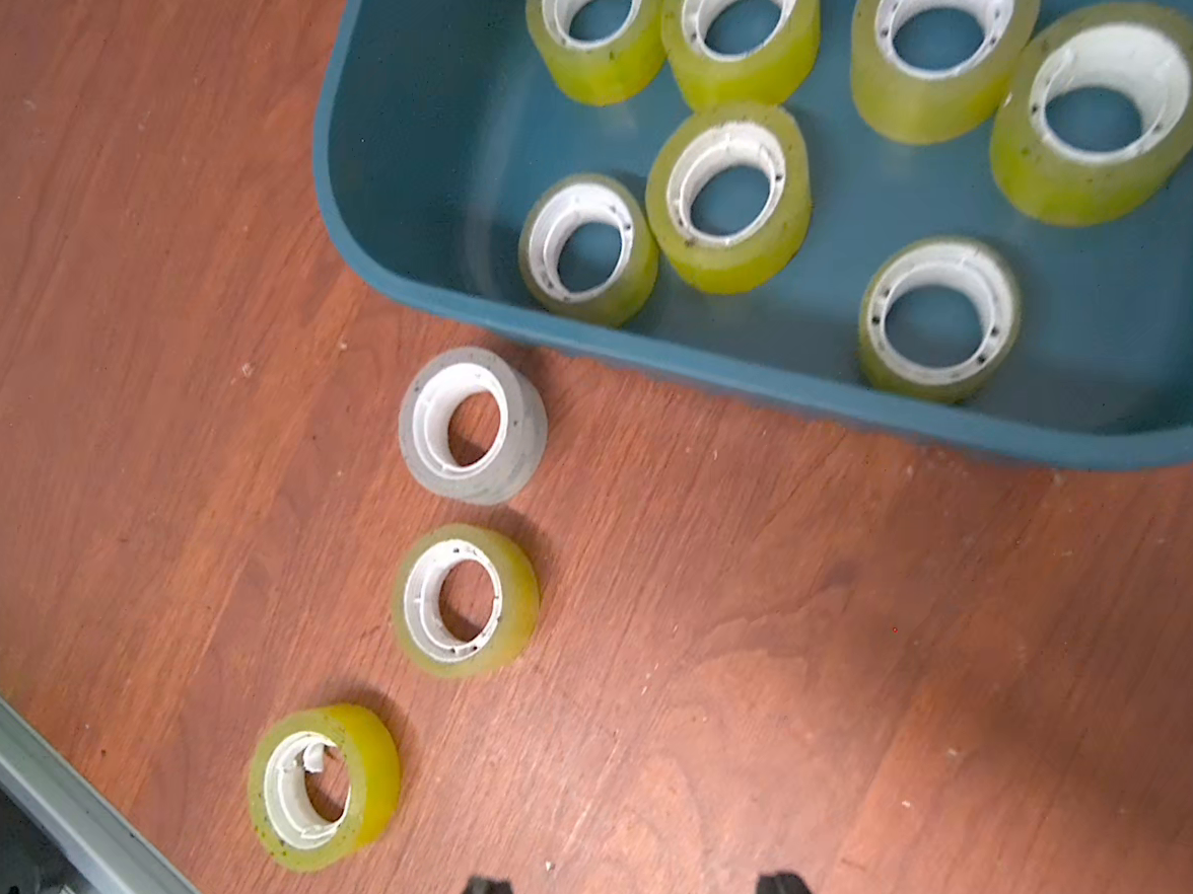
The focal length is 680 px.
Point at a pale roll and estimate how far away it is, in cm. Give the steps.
Pixel: (522, 429)
Edges: (412, 381), (530, 477)
Apparent size = √((530 − 412)² + (477 − 381)²) = 152 px
Actual size ≈ 5.0 cm
Distance from the camera = focal length × actual size / apparent size = 680 × 5.0 / 152 = 22.4 cm
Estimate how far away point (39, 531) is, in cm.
30.1
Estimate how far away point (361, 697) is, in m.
0.24
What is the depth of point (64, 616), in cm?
29.1
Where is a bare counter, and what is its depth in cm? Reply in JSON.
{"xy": [1068, 723], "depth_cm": 18.2}
